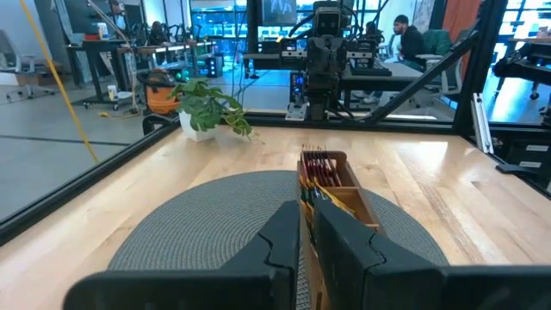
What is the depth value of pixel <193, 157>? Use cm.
56.7
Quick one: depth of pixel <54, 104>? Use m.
3.749
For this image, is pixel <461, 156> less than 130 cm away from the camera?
yes
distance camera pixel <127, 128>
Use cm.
294.1
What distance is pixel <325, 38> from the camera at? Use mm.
545
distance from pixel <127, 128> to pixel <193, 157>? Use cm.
278.3
